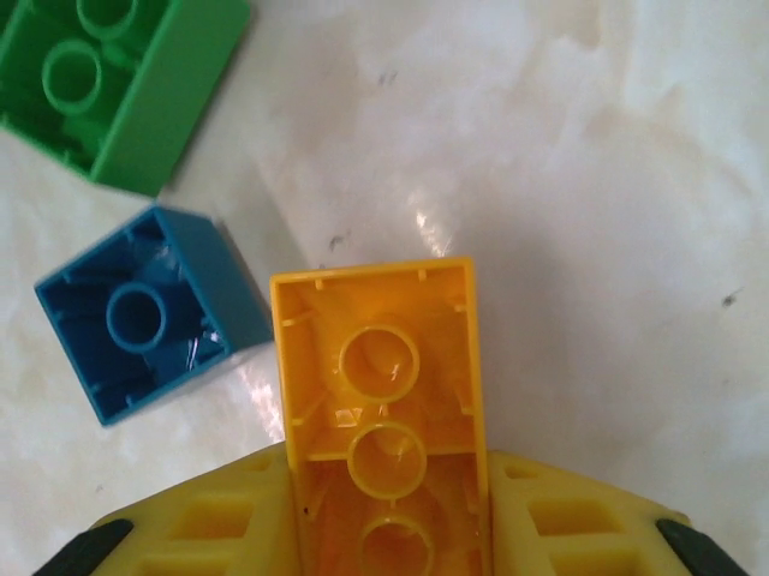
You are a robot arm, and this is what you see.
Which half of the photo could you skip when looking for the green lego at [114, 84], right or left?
right

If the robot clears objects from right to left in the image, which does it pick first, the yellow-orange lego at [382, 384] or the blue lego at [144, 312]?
the yellow-orange lego

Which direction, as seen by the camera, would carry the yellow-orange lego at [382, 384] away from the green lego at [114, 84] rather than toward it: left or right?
right

